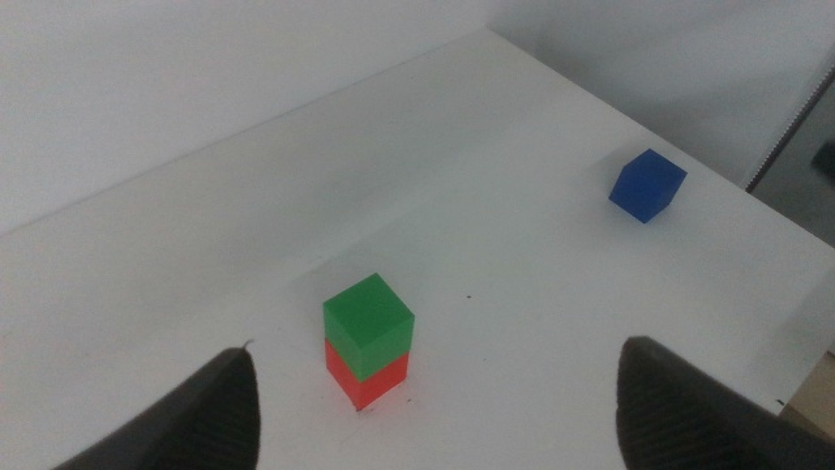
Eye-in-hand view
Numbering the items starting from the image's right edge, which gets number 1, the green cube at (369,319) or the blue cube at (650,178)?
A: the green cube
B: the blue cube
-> B
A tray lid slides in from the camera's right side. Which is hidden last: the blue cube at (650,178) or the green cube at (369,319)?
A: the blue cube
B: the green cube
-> B
